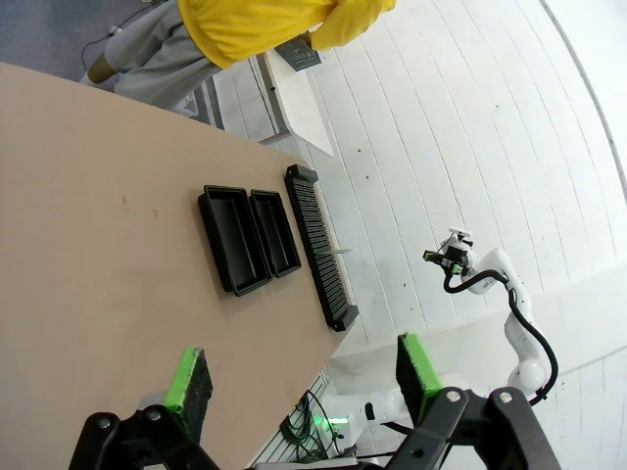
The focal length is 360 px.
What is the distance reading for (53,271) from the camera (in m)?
0.291

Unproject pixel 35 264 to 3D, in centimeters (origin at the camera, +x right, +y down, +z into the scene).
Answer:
(-27.1, 2.5, 27.2)

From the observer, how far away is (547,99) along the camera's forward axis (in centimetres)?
168.6

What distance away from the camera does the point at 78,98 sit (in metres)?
0.366

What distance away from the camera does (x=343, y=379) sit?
222.3 centimetres

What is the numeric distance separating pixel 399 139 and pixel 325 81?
0.624m

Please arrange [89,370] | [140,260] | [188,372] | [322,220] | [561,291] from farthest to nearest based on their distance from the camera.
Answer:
[561,291]
[322,220]
[140,260]
[89,370]
[188,372]

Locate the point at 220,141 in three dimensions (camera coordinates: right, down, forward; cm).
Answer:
(-18.9, -20.3, 69.9)

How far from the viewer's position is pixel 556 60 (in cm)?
161.6

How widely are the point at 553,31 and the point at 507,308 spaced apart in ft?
5.859

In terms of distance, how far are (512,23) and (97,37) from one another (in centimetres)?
247.8

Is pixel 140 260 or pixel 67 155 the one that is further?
pixel 140 260

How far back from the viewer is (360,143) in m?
2.101

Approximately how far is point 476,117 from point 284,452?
1961mm

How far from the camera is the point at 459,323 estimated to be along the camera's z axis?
193.5 cm

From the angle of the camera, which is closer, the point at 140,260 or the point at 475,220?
the point at 140,260

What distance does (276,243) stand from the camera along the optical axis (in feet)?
2.613

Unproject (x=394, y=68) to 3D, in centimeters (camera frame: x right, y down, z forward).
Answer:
(51.5, -107.4, 200.2)

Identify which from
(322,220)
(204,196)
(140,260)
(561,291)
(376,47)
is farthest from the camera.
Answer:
(376,47)

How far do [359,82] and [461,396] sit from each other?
2.266 metres

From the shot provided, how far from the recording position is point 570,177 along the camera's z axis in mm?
1679

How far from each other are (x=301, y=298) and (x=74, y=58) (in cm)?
161.3

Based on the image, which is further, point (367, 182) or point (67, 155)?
point (367, 182)
